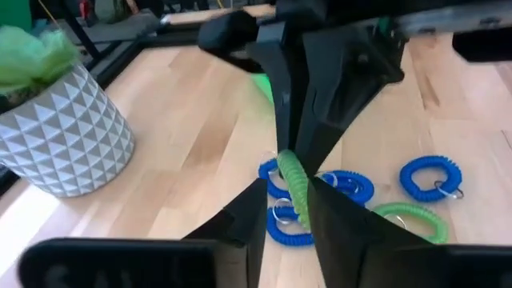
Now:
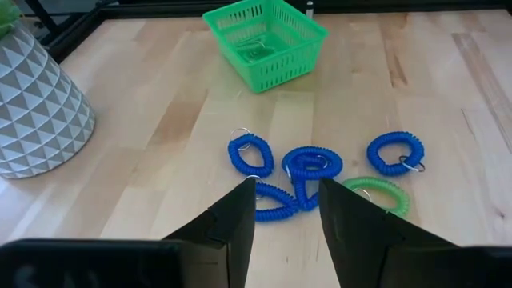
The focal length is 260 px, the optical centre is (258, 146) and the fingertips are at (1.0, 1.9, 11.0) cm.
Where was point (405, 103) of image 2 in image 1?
[438, 125]
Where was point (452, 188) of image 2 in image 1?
[496, 216]
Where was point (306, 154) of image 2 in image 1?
[335, 178]
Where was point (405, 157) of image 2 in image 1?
[440, 182]
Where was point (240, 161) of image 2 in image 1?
[270, 184]
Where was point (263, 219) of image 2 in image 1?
[294, 244]
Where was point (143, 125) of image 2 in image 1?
[178, 148]
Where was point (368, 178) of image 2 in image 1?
[402, 204]
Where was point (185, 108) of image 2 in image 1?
[216, 131]
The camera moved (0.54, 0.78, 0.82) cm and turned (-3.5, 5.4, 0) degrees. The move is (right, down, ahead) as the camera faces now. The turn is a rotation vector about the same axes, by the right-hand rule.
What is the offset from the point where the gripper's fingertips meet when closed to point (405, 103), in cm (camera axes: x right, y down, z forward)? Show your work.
Same point in image 1: (438, 125)
Lens distortion: small
With the camera's turn undone = (438, 125) rotated by (3.5, -5.4, 0) degrees = (405, 111)
Parallax in y = 111 - 103 = 8 px, too small to triangulate
Estimated depth: about 29.9 cm
Right of the camera: about 17.1 cm
Down from the camera: about -5.0 cm
Offset = (right, down, depth) - fingertips = (17.1, -5.0, 29.9) - (1.0, 1.9, 11.0) = (16.1, -6.9, 18.9) cm
Between the fingers? no
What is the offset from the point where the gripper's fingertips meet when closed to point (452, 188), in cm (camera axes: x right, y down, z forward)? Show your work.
Same point in image 1: (496, 216)
Lens distortion: small
With the camera's turn undone = (496, 216) rotated by (3.5, -5.4, 0) degrees = (452, 195)
Parallax in y = 195 - 188 = 7 px, too small to triangulate
Estimated depth: about 23.1 cm
Right of the camera: about 17.5 cm
Down from the camera: about 3.8 cm
Offset = (right, down, depth) - fingertips = (17.5, 3.8, 23.1) - (1.0, 1.9, 11.0) = (16.5, 1.9, 12.1) cm
Between the fingers? no
